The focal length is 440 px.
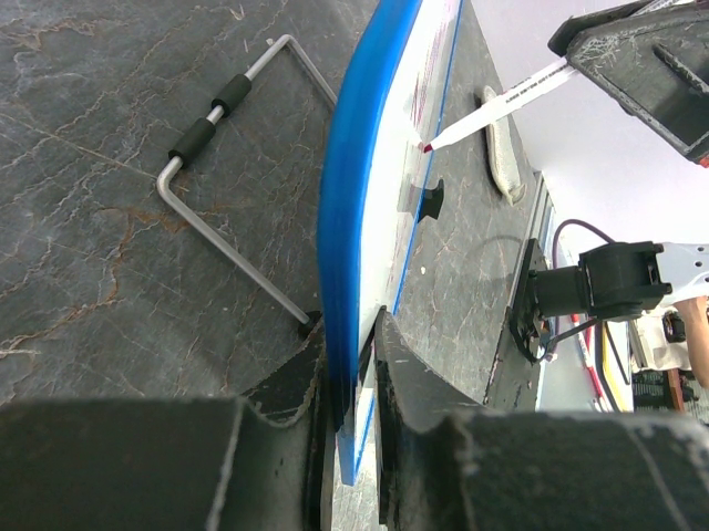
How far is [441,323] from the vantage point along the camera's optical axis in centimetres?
37.5

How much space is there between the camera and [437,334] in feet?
1.194

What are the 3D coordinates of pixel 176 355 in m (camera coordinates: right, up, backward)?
(-0.077, -0.037, -0.180)

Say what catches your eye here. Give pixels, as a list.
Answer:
- wire stand [215, 237]

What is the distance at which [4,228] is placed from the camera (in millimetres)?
141

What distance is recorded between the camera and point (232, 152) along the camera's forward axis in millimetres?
224

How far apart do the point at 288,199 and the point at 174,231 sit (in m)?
0.077

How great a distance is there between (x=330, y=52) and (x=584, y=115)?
558 mm

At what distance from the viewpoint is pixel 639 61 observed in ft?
0.612

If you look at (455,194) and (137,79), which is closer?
(137,79)

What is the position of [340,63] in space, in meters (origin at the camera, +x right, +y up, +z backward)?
(-0.015, 0.151, -0.321)

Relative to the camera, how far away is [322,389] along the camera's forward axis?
3.80 inches

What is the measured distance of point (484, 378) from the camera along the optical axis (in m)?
0.427

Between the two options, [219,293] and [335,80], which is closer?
[219,293]

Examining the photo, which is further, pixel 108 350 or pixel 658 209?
pixel 658 209

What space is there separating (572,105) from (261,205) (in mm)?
654

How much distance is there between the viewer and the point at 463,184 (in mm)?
477

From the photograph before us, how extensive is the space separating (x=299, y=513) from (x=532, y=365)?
0.534 m
